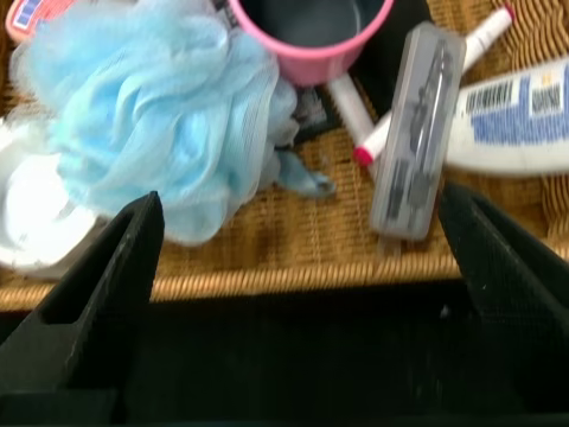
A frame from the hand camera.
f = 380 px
| 3D dist point [525, 269] to the fluffy light-blue bath sponge at [154, 113] | 14.9cm |
| range to the fluffy light-blue bath sponge at [154, 113] | 16.7cm |
| camera-to-point [525, 269] distance | 8.5cm |
| point [53, 192] distance to camera | 24.7cm |
